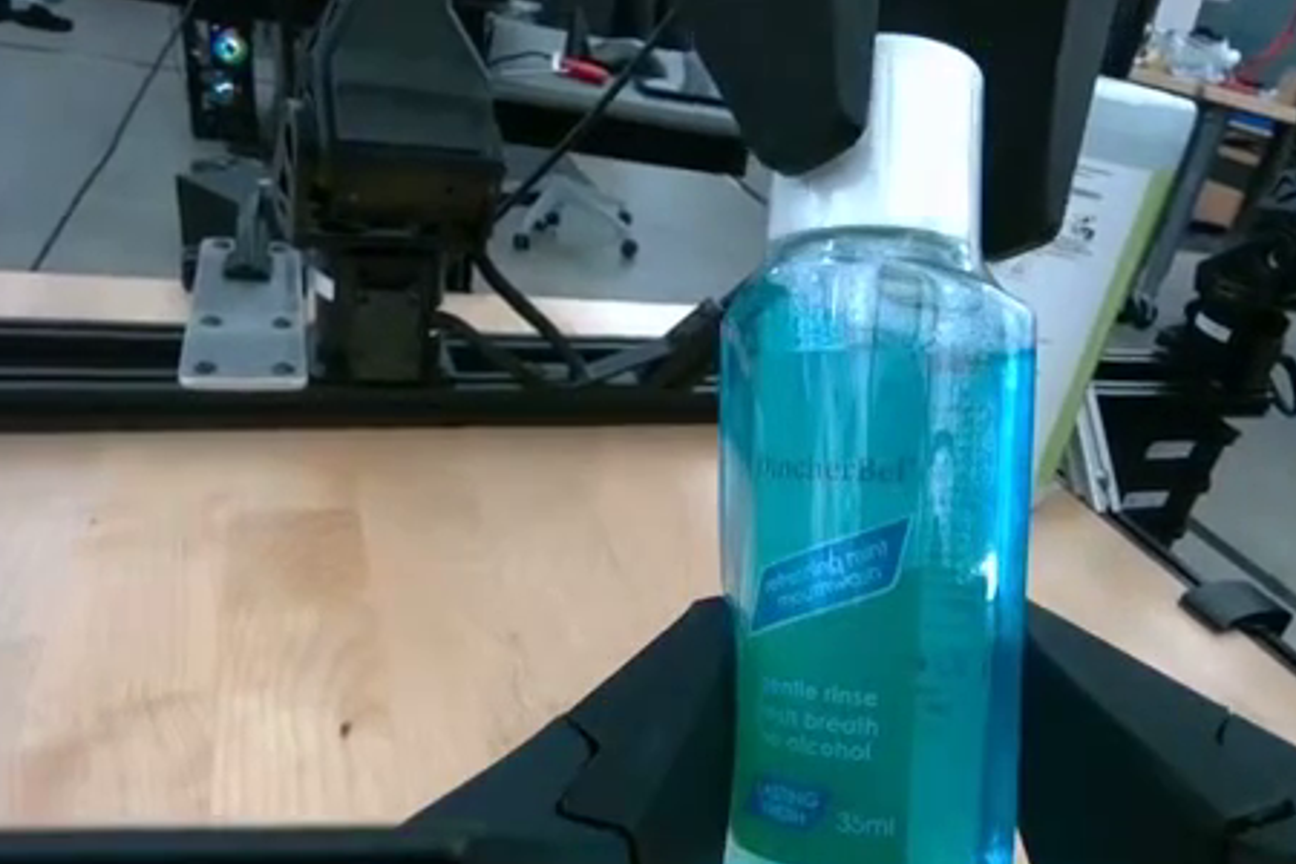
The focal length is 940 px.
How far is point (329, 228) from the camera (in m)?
0.400
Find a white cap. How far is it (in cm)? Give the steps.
Location: (914, 139)
Endpoints: (874, 224), (893, 35)
Size in pixels = √((893 − 874)² + (224 − 35)²) = 190 px
True size ≈ 1.9 cm
Distance from the camera = focal length × true size ÷ size in pixels = 940 × 1.9 ÷ 190 = 9.4 cm
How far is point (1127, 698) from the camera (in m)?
0.077
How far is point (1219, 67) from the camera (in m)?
3.609
